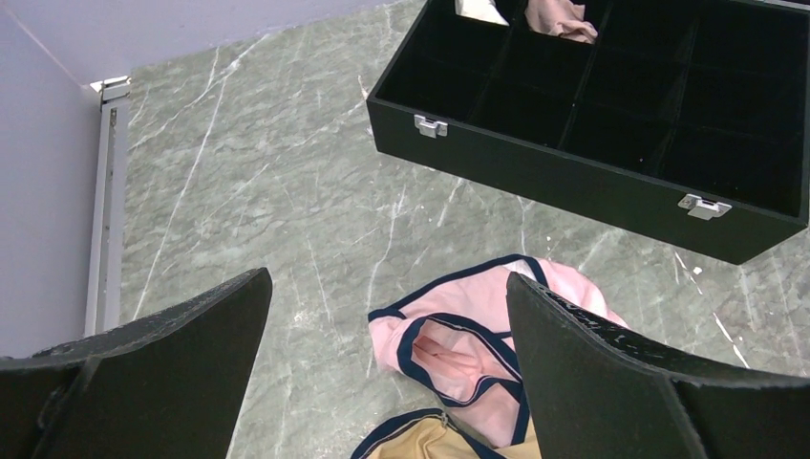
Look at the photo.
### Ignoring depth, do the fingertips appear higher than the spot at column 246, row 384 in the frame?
Yes.

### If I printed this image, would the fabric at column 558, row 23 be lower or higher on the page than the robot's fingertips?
In the image, the fabric at column 558, row 23 appears higher than the robot's fingertips.

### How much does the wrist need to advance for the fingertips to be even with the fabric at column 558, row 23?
About 35.8 centimetres along the axis.

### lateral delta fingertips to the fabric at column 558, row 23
Should be 16.3 centimetres to the right.

